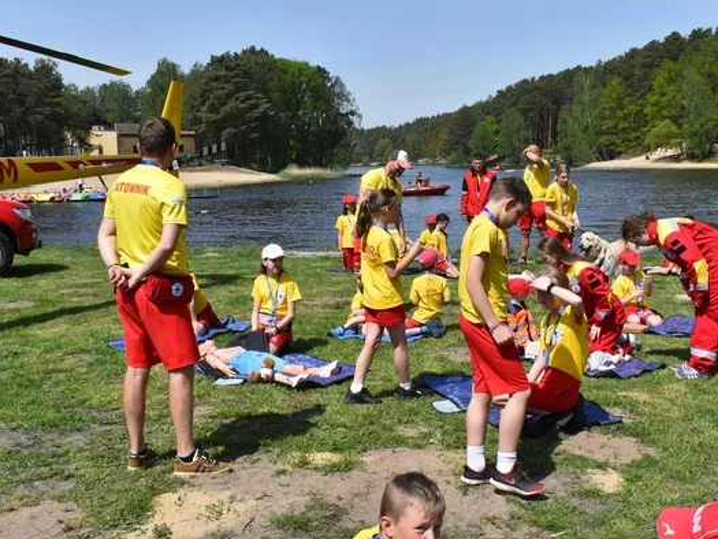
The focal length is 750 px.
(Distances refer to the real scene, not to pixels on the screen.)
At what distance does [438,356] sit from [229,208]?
38.5 m

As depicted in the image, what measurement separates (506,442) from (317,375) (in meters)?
2.71

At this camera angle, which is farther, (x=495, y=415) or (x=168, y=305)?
(x=495, y=415)

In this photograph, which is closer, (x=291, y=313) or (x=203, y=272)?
(x=291, y=313)

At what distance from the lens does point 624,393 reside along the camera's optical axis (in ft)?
21.4

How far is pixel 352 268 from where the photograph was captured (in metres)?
13.6

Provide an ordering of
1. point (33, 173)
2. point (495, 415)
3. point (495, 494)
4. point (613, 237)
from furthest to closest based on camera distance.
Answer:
1. point (613, 237)
2. point (33, 173)
3. point (495, 415)
4. point (495, 494)

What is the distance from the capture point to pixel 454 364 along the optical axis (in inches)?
296

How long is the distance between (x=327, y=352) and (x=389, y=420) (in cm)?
246

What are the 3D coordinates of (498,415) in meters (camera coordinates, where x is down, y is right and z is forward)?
(1.17, 1.12, 5.93)

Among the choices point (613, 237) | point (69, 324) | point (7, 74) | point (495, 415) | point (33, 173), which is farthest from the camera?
point (7, 74)

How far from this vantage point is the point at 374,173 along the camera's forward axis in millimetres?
8889

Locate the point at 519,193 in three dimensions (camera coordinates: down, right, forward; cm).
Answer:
(-46, 97, 451)

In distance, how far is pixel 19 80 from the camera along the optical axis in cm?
7235

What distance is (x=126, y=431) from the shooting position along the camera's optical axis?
5.70m

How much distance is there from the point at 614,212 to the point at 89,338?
2933 cm

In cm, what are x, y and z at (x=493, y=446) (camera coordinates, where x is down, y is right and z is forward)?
(128, 97, 534)

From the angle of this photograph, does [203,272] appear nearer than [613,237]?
Yes

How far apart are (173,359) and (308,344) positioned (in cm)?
396

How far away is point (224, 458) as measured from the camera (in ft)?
16.9

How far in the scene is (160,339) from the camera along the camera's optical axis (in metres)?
4.70

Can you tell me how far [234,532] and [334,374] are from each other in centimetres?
296

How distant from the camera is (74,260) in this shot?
52.9 feet
